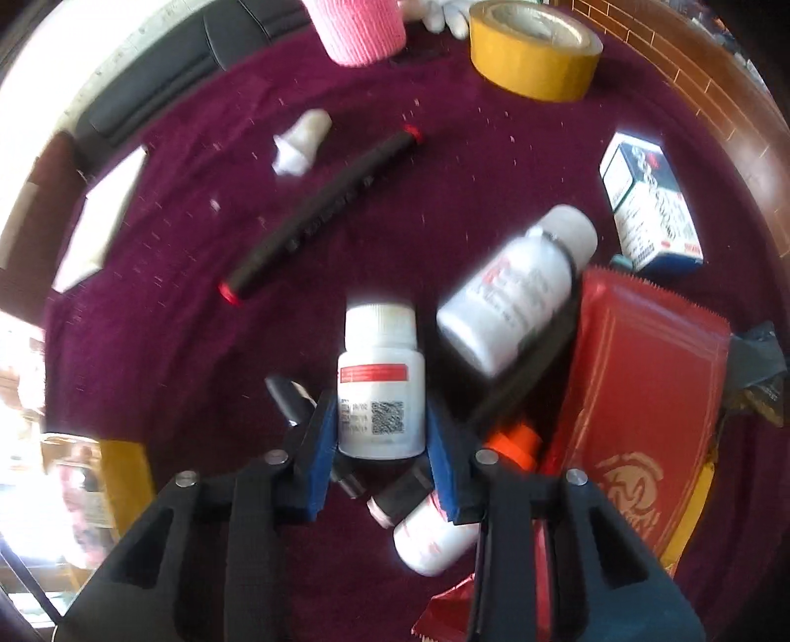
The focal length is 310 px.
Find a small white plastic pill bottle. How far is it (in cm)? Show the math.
Location: (381, 390)
Edges: (381, 301), (381, 461)
Span in pixels = 461 - 301 = 160 px
Actual span ≈ 5.7 cm
Depth = focal length × actual span / span in pixels = 310 × 5.7 / 160 = 11.0 cm
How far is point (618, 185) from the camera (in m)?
0.12
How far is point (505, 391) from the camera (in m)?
0.10
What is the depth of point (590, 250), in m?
0.10
